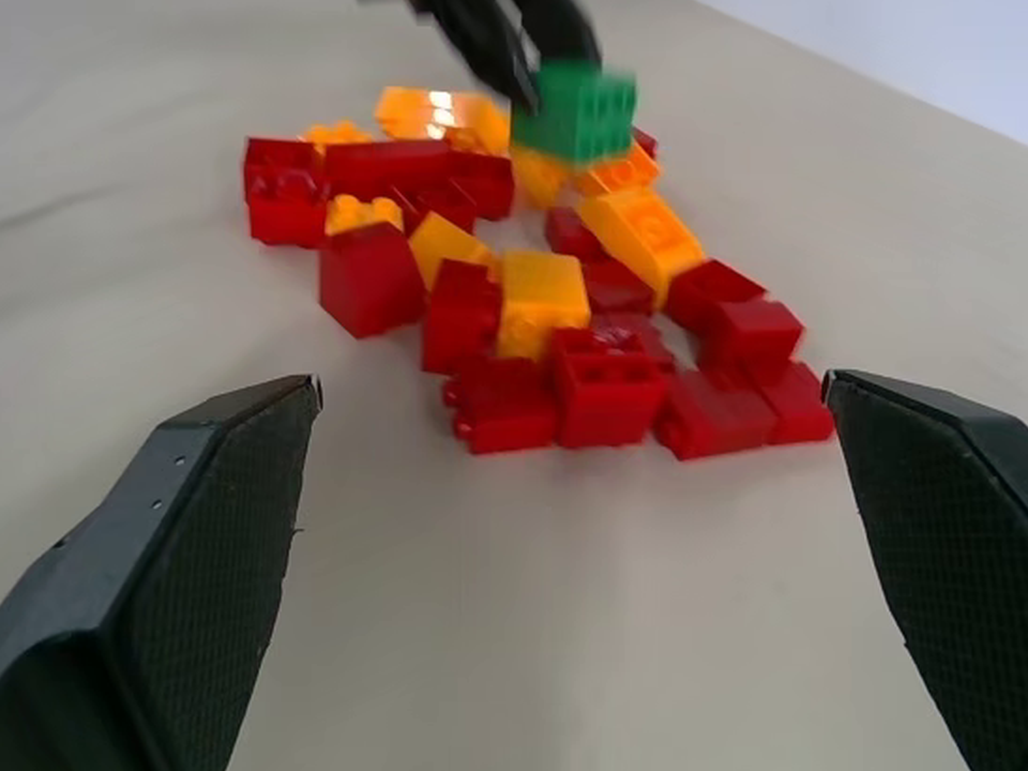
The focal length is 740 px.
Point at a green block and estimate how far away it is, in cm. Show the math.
Pixel: (582, 122)
Endpoints: (568, 159), (580, 64)
Apparent size = sqrt((580 - 568)^2 + (159 - 64)^2) = 96 px
Actual size: about 3.5 cm
Depth = focal length * actual size / apparent size = 740 * 3.5 / 96 = 27.0 cm
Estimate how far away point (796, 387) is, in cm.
27.5
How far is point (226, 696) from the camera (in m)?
0.07
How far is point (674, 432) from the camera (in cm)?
25.1
